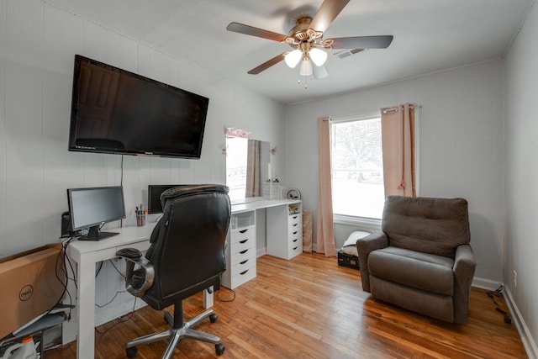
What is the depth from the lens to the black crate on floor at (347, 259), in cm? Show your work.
Edge pixels: (337, 257), (358, 262)
True size parallel to the image plane ≈ 29.4 cm
Apparent size = sqrt((358 - 337)^2 + (262 - 257)^2) = 22 px
Focal length ≈ 240 px
Distance from the camera = focal length * true size / apparent size = 240 * 29.4 / 22 = 320.7 cm
